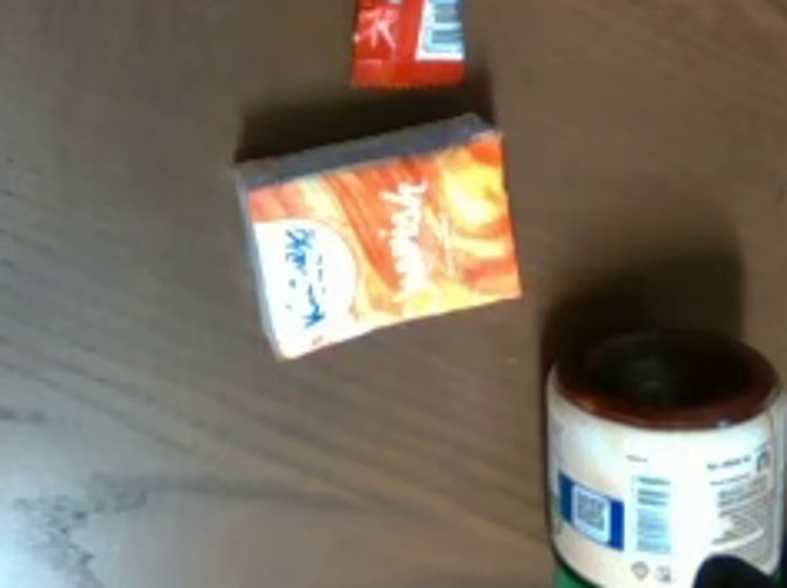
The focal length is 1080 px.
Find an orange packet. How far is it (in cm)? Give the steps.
Position in the image: (376, 217)
Endpoints: (258, 262), (505, 211)
Apparent size = √((505 − 258)² + (262 − 211)²) = 252 px
Real size ≈ 7.0 cm
Distance = focal length × real size / apparent size = 1080 × 7.0 / 252 = 30.0 cm
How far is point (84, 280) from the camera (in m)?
0.318
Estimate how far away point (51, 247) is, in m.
0.313
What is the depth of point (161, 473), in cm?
33.9
